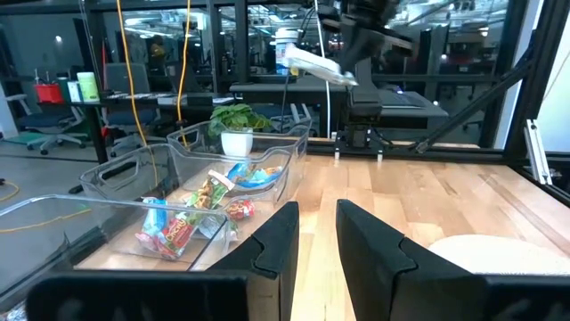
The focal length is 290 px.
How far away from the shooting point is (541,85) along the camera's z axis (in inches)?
24.04

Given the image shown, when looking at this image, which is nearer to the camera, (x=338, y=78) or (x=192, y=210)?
(x=192, y=210)

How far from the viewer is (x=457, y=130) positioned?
822mm

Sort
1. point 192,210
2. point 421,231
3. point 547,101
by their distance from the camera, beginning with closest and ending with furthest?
1. point 192,210
2. point 421,231
3. point 547,101

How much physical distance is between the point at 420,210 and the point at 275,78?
2.844ft

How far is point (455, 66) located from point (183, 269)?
3.549 metres

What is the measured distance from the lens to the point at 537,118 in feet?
2.074

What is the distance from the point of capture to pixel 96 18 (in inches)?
138.29

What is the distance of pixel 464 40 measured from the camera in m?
2.983

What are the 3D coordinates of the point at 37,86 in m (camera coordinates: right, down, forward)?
(-2.051, -0.631, 2.341)

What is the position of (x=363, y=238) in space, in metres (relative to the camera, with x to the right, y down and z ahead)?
(0.020, 0.020, 0.075)

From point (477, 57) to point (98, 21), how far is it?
443.0 centimetres

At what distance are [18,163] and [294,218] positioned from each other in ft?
15.925

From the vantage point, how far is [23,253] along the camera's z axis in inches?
12.60

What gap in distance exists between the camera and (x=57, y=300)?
35 mm

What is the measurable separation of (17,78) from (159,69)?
92.37 inches

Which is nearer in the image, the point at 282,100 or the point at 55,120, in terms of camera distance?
the point at 282,100

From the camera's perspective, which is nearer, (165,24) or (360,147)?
(360,147)

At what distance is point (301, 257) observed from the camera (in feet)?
1.230

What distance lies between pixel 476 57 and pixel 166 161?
3.508m

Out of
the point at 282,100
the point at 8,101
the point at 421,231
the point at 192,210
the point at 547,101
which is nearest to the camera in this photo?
the point at 192,210

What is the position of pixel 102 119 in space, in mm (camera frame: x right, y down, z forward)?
(-1866, -452, 2887)

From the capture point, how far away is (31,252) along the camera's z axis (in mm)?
328
